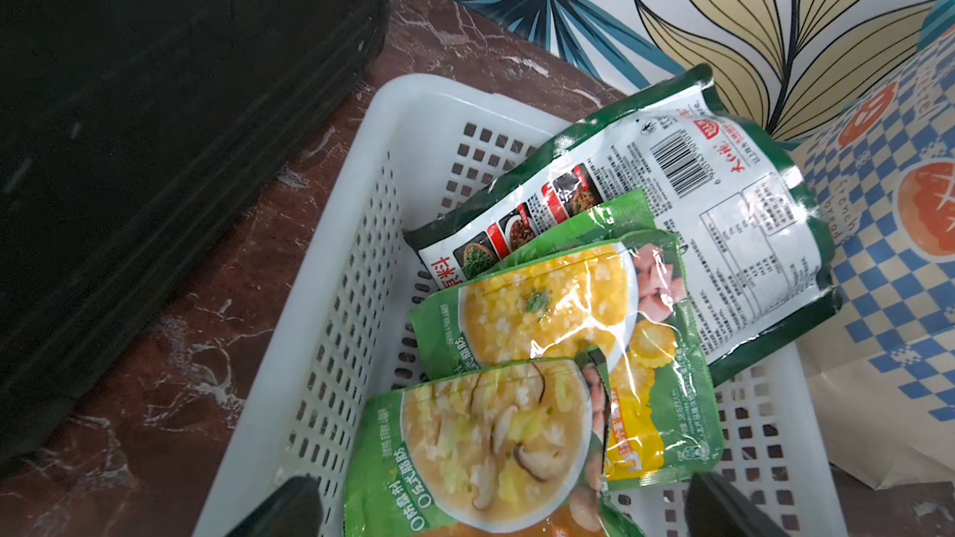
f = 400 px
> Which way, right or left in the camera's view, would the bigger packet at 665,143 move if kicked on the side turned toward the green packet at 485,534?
right
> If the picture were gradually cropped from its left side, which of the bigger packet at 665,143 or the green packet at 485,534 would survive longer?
the bigger packet
